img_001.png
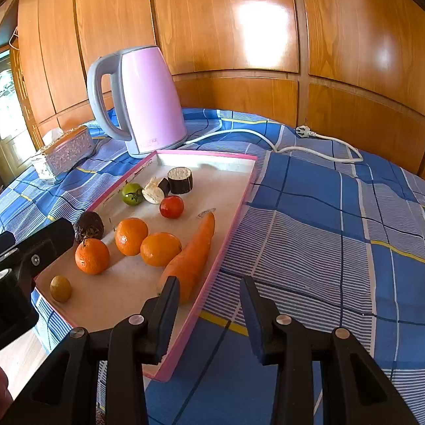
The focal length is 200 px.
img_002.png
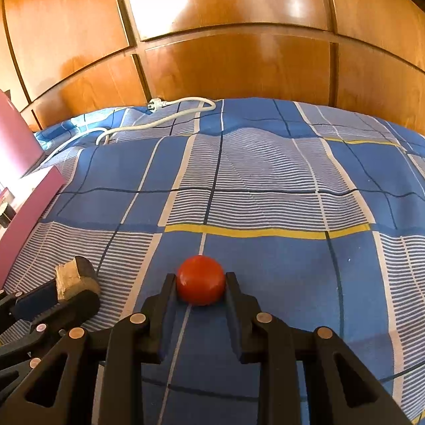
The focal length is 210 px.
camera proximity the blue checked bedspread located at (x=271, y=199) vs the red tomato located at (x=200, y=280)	red tomato
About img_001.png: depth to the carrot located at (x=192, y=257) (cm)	17.2
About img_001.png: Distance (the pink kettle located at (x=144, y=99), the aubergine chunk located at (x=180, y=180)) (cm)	19.9
